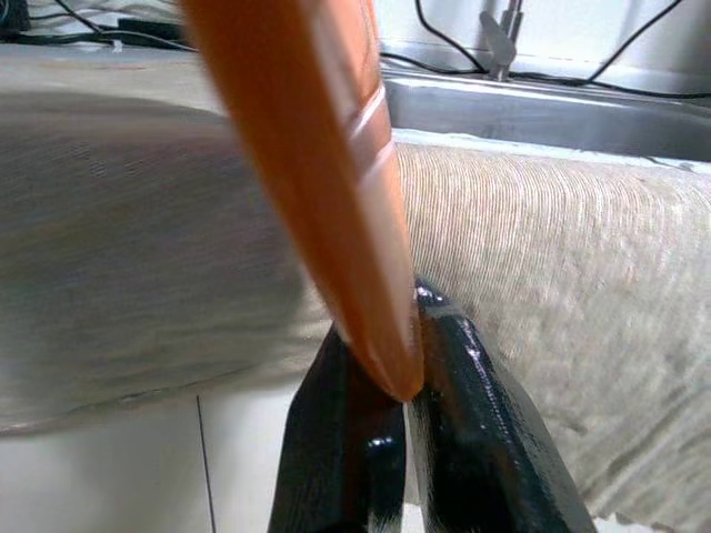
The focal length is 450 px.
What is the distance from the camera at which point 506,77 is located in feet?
2.12

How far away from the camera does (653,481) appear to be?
0.945 ft

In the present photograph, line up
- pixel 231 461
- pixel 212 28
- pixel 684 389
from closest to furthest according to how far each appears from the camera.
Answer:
1. pixel 212 28
2. pixel 684 389
3. pixel 231 461

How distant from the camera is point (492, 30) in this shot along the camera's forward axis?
0.60m

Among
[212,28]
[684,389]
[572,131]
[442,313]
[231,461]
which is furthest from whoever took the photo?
[572,131]

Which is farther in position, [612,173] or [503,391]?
[612,173]

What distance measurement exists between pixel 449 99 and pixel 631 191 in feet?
1.52

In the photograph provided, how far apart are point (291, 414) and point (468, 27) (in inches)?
29.29

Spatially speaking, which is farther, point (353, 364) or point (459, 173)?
point (459, 173)

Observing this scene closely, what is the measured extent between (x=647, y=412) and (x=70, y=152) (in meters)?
0.31

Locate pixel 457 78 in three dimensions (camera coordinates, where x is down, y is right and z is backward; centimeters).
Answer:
(-25.2, 14.6, -62.8)

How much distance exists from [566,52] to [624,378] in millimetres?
631

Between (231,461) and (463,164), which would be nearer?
(463,164)

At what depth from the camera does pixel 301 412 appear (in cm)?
6.6

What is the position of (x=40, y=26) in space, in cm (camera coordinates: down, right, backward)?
(-33.2, -45.6, -64.1)

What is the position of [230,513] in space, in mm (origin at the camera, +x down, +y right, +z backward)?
(215, -103, -362)

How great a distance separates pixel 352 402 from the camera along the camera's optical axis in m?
0.07

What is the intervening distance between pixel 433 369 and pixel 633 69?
81.9 cm

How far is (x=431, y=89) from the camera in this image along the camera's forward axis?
2.029ft

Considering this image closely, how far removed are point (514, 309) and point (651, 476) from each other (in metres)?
0.18

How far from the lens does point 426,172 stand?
19.7cm

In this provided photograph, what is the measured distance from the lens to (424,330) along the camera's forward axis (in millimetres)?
75

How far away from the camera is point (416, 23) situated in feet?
2.24
